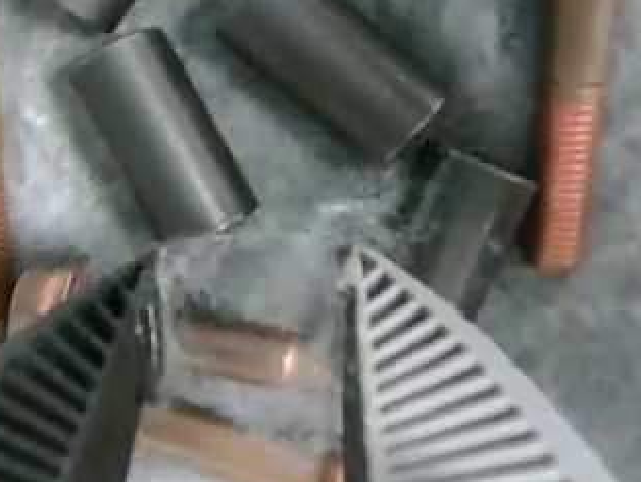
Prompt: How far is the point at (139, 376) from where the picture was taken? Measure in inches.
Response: 4.6 inches

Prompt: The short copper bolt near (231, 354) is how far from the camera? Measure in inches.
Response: 4.9 inches

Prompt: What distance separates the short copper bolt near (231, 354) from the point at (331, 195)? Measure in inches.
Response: 1.5 inches

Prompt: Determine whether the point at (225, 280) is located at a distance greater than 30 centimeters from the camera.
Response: no

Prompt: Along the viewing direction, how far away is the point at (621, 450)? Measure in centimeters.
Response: 15.7 centimeters

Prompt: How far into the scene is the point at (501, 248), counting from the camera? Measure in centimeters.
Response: 14.1 centimeters

